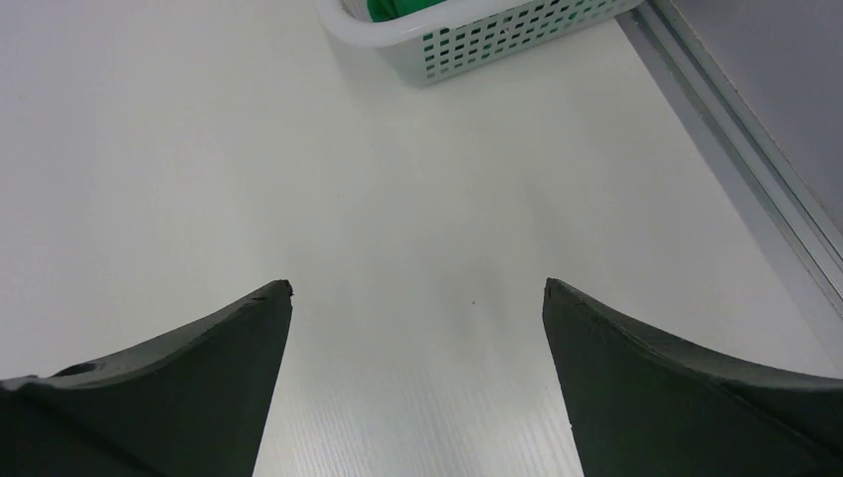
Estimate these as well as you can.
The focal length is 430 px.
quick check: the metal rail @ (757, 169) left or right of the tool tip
Right, as far as I can tell.
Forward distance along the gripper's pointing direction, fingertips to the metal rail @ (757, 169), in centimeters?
Estimated 13.8 cm.
